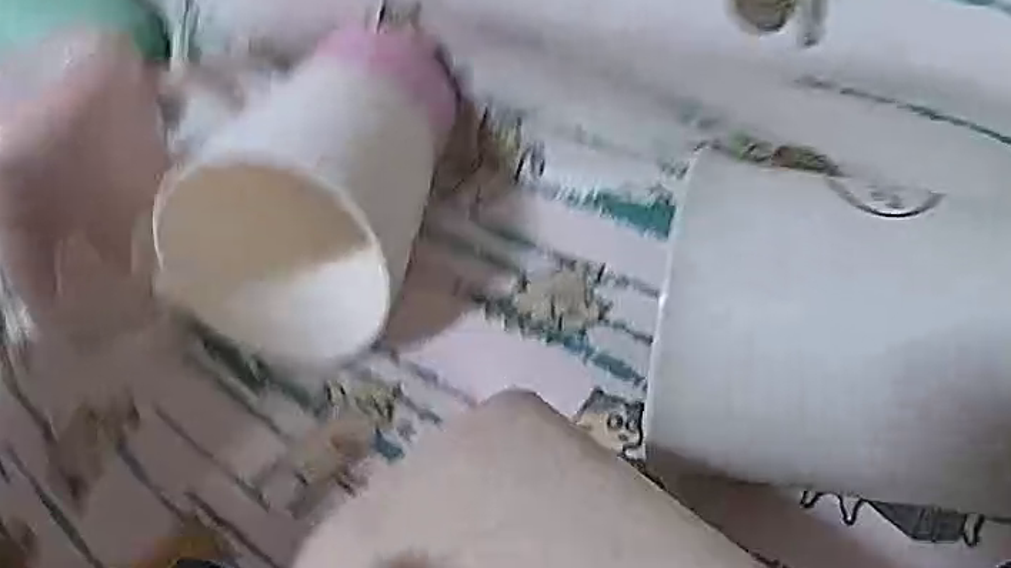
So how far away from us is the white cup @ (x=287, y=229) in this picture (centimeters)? 29.8
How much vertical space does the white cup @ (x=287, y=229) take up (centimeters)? 7.8
